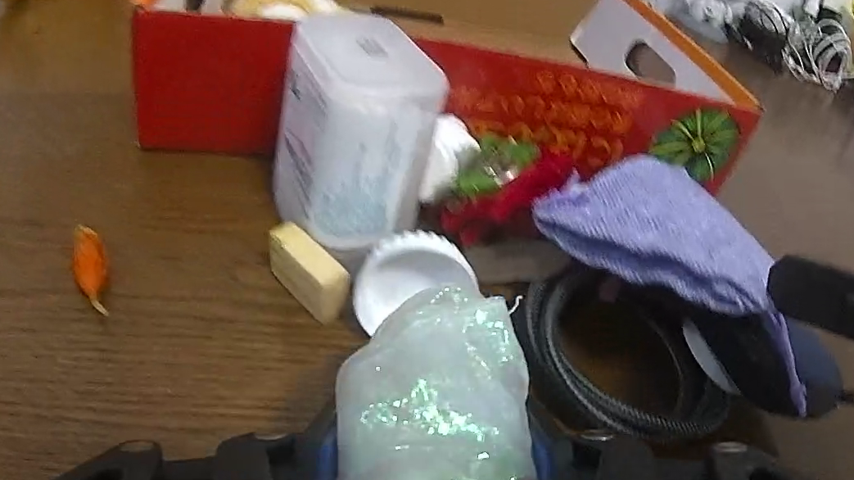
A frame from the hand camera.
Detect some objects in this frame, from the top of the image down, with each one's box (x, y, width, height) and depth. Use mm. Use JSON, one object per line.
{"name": "clear plastic container", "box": [273, 12, 176, 254], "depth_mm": 182}
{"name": "purple cloth", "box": [533, 156, 273, 259], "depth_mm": 216}
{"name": "beige rectangular block", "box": [269, 222, 82, 102], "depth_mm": 200}
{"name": "orange chili pepper", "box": [73, 225, 36, 91], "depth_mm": 192}
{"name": "white bottle cap", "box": [353, 232, 125, 104], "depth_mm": 198}

